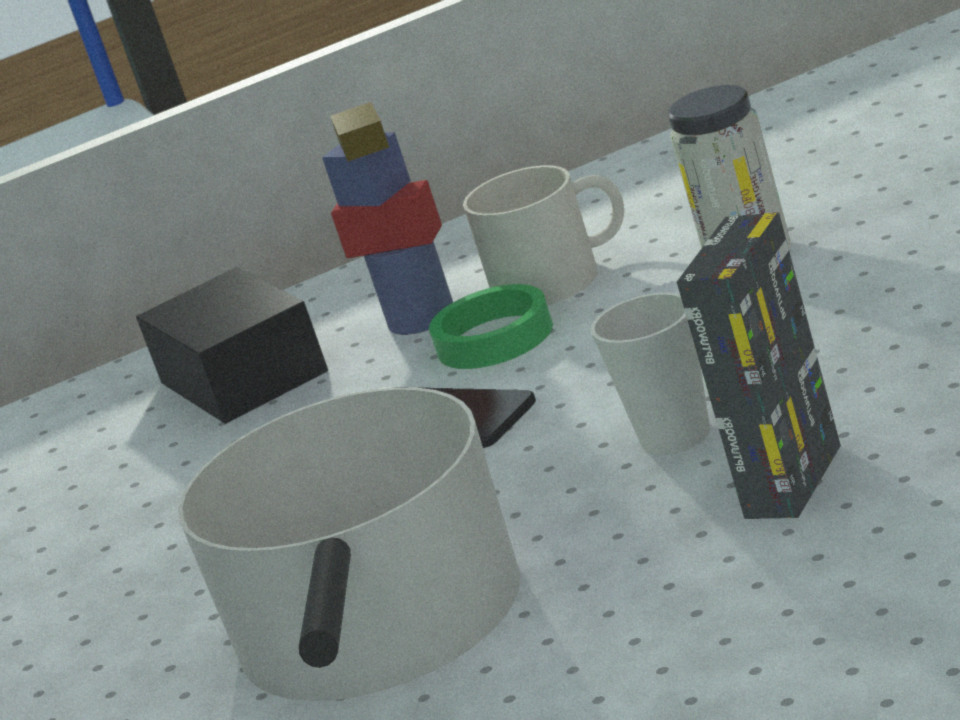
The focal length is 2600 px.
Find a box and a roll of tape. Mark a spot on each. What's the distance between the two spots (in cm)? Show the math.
Box: pixel (760, 365), depth ≈ 162.6 cm
Roll of tape: pixel (496, 340), depth ≈ 200.3 cm
Difference across the image ≈ 16.4 cm
Depth difference = 200.3 - 162.6 = 37.7 cm
Total distance = sqrt(difference across the image^2 + depth difference^2) = sqrt(16.4^2 + 37.7^2) = 41.1 cm
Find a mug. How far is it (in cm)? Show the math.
Position in the image: (538, 229)
Edge pixels: (479, 254), (623, 208)
Apparent span = sqrt((623 - 479)^2 + (254 - 208)^2) = 151 px
Physical span ≈ 12.6 cm
Depth = focal length * physical span / apparent span = 2600 * 12.6 / 151 = 217.0 cm
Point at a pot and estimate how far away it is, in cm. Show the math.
Position in the image: (388, 563)
Edge pixels: (213, 601), (494, 488)
Apparent span = sqrt((494 - 213)^2 + (601 - 488)^2) = 303 px
Physical span ≈ 19.3 cm
Depth = focal length * physical span / apparent span = 2600 * 19.3 / 303 = 165.6 cm
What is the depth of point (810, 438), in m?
1.69
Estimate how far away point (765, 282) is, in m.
1.64
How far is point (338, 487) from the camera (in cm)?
178.1
